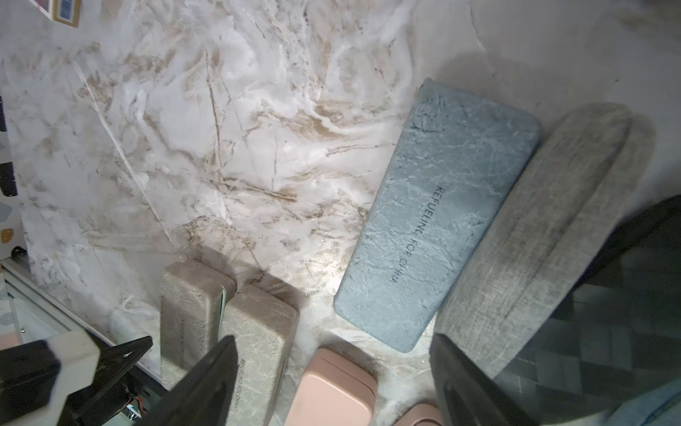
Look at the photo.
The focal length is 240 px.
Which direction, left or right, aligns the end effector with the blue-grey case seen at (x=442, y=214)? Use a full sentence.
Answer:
To grasp the blue-grey case seen at (x=442, y=214), the jaws have to slide right.
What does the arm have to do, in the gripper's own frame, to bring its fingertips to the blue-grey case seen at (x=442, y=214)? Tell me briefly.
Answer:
You'd move 6.2 centimeters right, 2.4 centimeters up and 6.3 centimeters forward.
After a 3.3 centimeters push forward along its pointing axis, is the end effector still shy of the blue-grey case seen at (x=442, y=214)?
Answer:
yes
